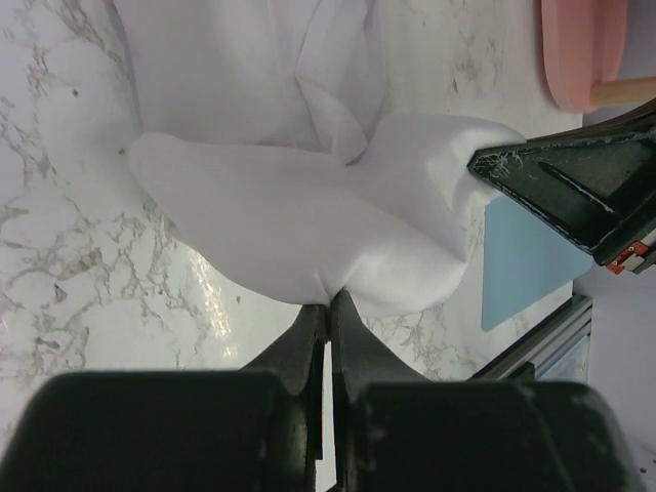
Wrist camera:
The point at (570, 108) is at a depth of 0.494 metres.
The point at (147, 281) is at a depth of 0.261 metres.
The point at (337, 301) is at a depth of 0.128 metres.
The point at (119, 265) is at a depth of 0.249 metres.
